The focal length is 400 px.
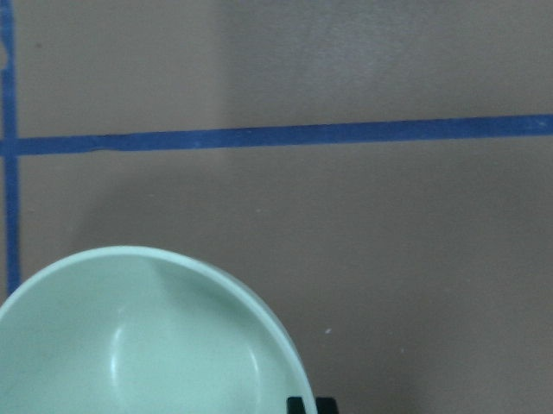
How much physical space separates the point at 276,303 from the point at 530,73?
167 millimetres

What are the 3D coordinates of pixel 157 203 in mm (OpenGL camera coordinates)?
(-64, 1, -215)

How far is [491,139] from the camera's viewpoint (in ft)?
0.628

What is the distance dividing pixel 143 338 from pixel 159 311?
0.016m

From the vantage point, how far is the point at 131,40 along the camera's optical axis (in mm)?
215

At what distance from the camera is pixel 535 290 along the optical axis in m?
0.190

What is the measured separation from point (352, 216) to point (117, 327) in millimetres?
124

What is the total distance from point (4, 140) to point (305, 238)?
0.180m

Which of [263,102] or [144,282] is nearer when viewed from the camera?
[144,282]

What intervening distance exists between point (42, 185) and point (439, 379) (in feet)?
0.769

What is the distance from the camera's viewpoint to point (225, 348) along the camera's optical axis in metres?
0.184

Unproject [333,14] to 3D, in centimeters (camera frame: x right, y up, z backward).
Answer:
(2.8, 9.7, -20.1)

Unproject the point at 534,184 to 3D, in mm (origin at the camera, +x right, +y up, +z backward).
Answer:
(122, 10, -189)

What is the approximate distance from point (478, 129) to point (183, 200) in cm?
15.2

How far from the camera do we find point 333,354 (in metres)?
0.203

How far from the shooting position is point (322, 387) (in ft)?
0.668

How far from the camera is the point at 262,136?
8.13 inches

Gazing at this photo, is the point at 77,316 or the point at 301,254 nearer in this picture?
the point at 77,316

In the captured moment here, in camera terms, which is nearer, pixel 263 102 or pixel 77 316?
pixel 77 316

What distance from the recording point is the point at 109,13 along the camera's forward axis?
0.712 ft

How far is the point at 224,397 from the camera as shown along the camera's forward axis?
18.5 cm
